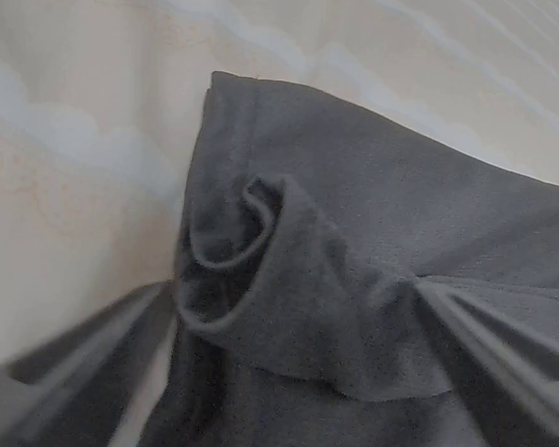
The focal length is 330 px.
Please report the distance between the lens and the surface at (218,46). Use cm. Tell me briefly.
The depth of the surface at (218,46) is 11.5 centimeters.
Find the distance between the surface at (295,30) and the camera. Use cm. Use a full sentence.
The camera sees the surface at (295,30) at a depth of 13.1 centimeters.
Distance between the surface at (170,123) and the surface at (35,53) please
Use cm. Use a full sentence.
The Euclidean distance from the surface at (170,123) to the surface at (35,53) measures 5.5 centimeters.
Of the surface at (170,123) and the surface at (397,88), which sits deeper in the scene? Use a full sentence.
Out of the surface at (170,123) and the surface at (397,88), the one further from the camera is the surface at (397,88).
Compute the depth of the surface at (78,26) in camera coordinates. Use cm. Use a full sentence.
From the viewpoint of this photo, the surface at (78,26) is 9.5 centimeters away.
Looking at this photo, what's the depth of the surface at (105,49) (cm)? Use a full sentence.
Measured from the camera, the surface at (105,49) is 9.8 centimeters away.
